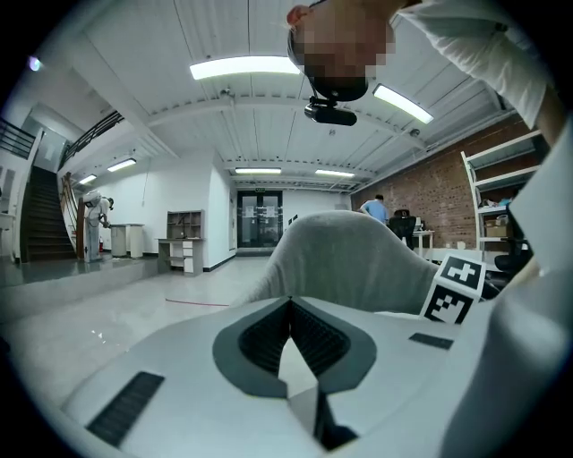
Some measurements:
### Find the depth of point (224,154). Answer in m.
~2.94 meters

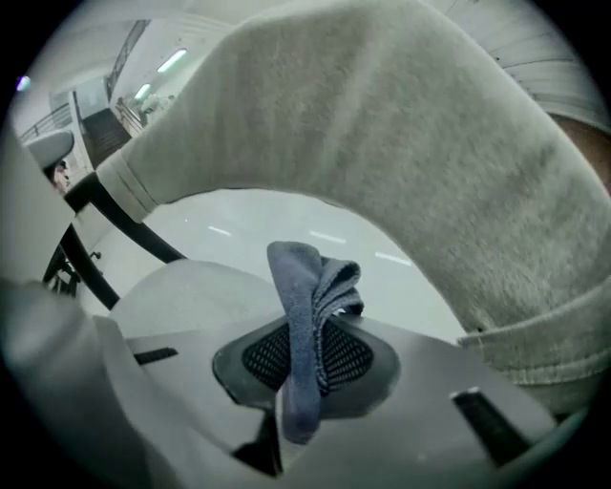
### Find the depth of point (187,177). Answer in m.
~0.17 meters

